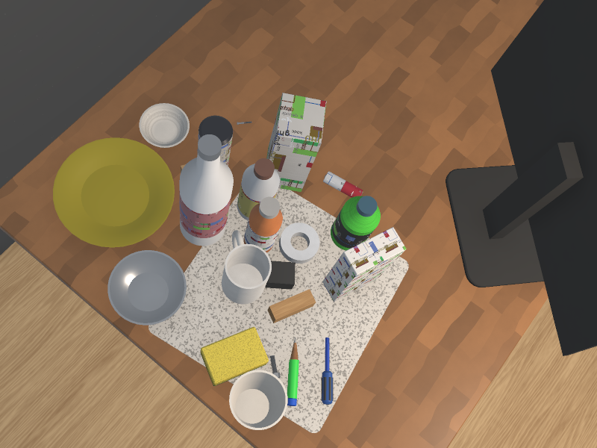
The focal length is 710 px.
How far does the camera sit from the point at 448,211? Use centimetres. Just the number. 126.3
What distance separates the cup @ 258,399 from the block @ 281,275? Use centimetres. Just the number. 19.6
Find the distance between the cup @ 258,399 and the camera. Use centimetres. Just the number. 109.8
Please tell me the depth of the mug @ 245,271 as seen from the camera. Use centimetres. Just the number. 116.4
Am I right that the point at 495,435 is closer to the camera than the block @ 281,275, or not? no
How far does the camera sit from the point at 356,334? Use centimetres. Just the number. 116.1
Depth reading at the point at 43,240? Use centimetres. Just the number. 113.4
